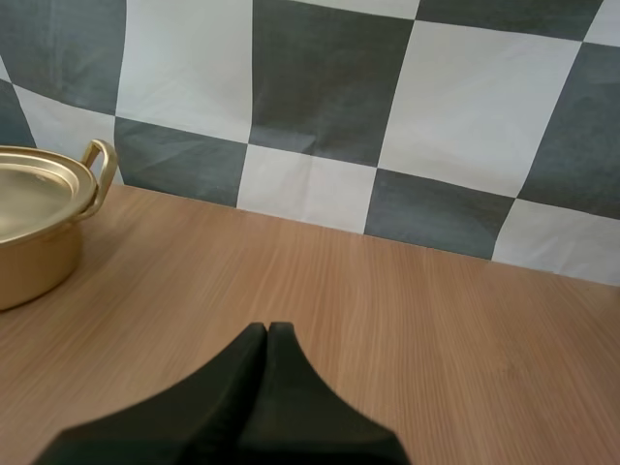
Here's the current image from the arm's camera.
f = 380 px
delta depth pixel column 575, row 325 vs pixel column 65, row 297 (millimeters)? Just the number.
71
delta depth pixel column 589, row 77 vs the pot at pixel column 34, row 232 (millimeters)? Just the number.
105
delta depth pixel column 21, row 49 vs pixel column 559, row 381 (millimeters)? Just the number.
128
